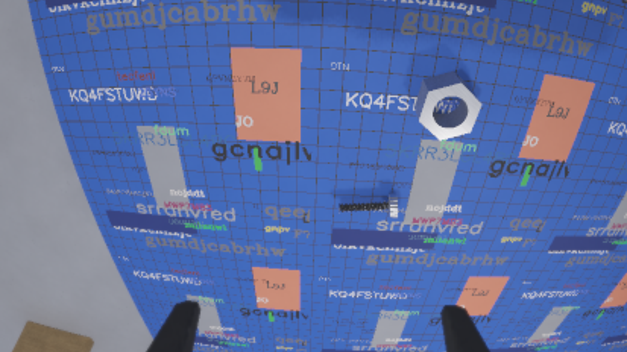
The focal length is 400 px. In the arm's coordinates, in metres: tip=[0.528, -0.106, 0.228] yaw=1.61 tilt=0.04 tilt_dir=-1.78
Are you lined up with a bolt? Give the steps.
Bolt: at (374, 205)
Where the gripper would land: (334, 59)
Gap right in the picture: about 0.034 m
Gap up in the picture: about -0.116 m
Picture right, in the arm's axes = (cos(yaw), sin(yaw)) = (cos(1.61), sin(1.61)) = (-0.039, 0.999)
Picture up, in the arm's axes = (-sin(yaw), cos(yaw)) = (-0.999, -0.039)
Move = gap right * picture right + gap up * picture up = 0.034 * (-0.039, 0.999) + (-0.116) * (-0.999, -0.039) = (0.115, 0.038) m
Target = tip + move = (0.528, -0.106) + (0.115, 0.038) = (0.643, -0.068) m
Distance to move = sqrt(0.115^2 + 0.038^2) = 0.121 m
Lined up (within 0.02 m)? 0.121 >= 0.02, so no
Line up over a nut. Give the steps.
Nut: at (453, 119)
Where the gripper would land: (334, 59)
Gap right in the picture: about 0.084 m
Gap up in the picture: about -0.035 m
Picture right, in the arm's axes = (cos(yaw), sin(yaw)) = (cos(1.61), sin(1.61)) = (-0.039, 0.999)
Picture up, in the arm's axes = (-sin(yaw), cos(yaw)) = (-0.999, -0.039)
Move = gap right * picture right + gap up * picture up = 0.084 * (-0.039, 0.999) + (-0.035) * (-0.999, -0.039) = (0.032, 0.085) m
Target = tip + move = (0.528, -0.106) + (0.032, 0.085) = (0.560, -0.021) m
Distance to move = sqrt(0.032^2 + 0.085^2) = 0.091 m
Lined up already (within 0.02 m)? 0.091 >= 0.02, so no
